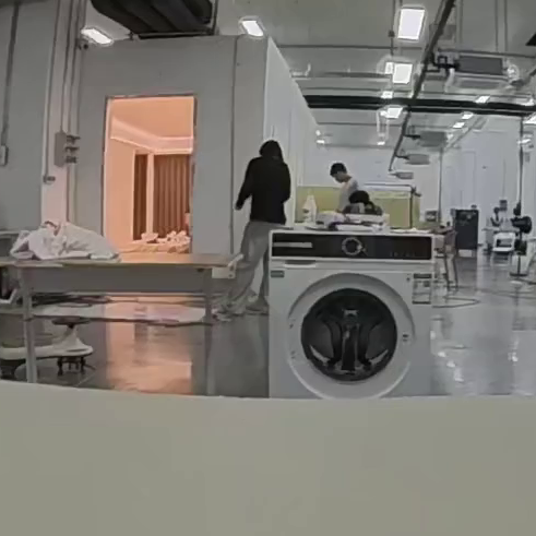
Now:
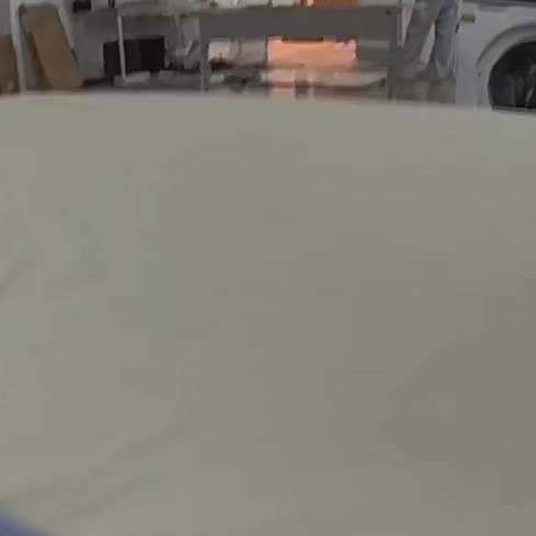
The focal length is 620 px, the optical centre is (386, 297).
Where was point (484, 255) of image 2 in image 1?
out of view
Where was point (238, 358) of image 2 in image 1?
out of view
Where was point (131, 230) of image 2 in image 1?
out of view
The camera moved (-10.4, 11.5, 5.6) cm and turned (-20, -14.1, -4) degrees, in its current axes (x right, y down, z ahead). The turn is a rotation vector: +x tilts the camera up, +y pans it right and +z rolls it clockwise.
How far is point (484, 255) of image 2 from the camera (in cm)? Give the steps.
Match in image 1: out of view, so can't triangulate
Depth ≈ 44.0 cm
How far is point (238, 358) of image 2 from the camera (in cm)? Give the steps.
Match in image 1: out of view, so can't triangulate
Depth ≈ 31.8 cm
